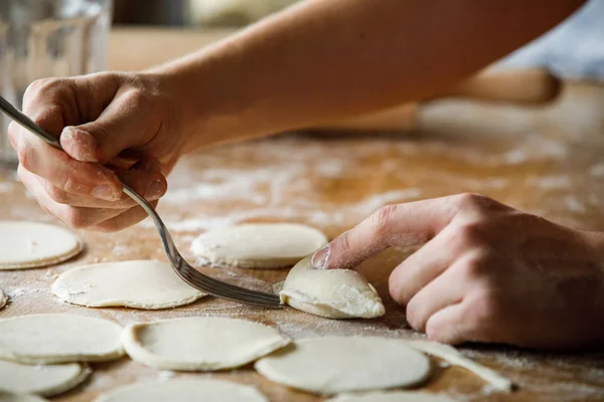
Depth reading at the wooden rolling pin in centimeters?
105.4
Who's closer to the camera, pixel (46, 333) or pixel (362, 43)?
pixel (46, 333)
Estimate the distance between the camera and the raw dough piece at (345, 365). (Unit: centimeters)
52.8
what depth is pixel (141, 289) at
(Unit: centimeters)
60.7
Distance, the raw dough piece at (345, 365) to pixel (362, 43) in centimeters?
28.2
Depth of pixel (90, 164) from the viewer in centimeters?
57.8
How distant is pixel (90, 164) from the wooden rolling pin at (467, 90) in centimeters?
54.6
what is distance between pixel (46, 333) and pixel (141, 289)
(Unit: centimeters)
6.9
